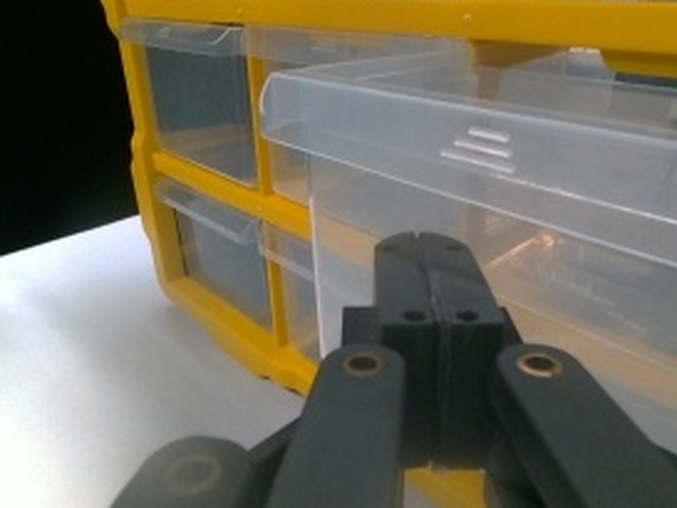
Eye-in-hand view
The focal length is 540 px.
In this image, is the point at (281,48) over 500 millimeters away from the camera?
No.
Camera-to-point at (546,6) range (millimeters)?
Roughly 141 millimeters.
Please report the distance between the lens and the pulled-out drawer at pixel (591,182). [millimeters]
Maybe 83 millimeters.
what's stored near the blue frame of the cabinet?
the frame is yellow, not blue
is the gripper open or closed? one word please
closed
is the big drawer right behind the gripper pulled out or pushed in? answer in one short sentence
it's pulled out.
